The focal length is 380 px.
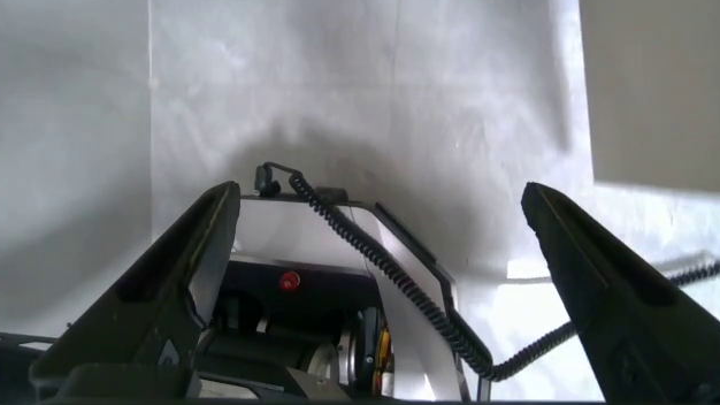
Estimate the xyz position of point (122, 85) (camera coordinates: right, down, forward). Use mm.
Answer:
(-515, -253, 804)

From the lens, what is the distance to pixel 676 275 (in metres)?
0.667

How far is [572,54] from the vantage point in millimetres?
661

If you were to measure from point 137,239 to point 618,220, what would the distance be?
40.42 inches

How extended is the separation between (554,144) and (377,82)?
0.352 meters

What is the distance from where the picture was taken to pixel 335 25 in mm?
756

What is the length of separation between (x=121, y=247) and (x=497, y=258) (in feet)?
2.734

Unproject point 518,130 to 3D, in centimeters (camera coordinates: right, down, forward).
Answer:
(29.2, -13.3, 69.9)

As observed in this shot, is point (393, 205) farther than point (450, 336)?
Yes

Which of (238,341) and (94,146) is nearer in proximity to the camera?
(238,341)

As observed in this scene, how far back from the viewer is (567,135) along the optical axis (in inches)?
26.74

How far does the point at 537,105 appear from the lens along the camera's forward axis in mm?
685

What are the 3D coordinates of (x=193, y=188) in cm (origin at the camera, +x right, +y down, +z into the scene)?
(-39.1, -3.4, 88.0)

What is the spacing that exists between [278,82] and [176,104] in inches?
10.23

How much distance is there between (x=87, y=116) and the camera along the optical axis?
28.96 inches

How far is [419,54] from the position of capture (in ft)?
2.376

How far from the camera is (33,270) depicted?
69.4cm

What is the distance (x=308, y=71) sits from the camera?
0.779 m

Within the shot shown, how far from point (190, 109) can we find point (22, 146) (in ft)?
1.025

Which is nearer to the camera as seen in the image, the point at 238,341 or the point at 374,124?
the point at 238,341

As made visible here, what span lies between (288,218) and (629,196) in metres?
0.588
